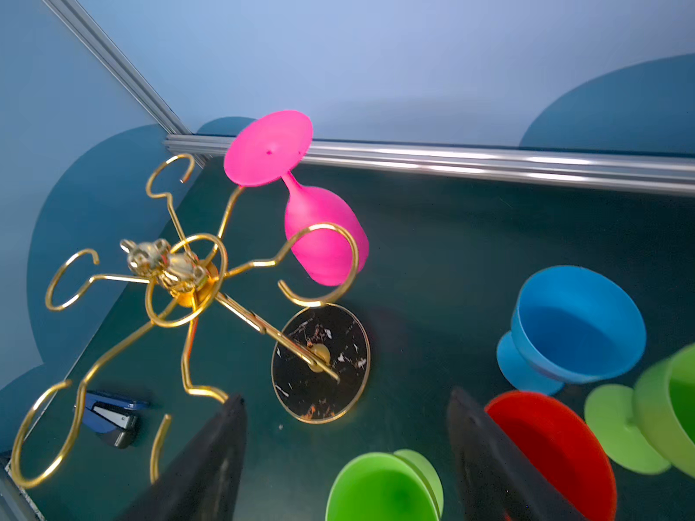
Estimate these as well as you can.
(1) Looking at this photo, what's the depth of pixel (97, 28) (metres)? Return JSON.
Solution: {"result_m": 0.530}
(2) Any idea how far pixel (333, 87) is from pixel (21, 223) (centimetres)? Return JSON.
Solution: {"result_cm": 63.3}
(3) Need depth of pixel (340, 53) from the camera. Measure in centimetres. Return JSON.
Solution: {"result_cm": 40.9}
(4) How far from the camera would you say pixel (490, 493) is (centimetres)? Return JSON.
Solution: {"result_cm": 7.7}
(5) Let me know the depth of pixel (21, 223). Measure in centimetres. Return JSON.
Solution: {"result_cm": 53.7}
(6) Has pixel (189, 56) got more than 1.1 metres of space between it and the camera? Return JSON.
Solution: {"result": false}
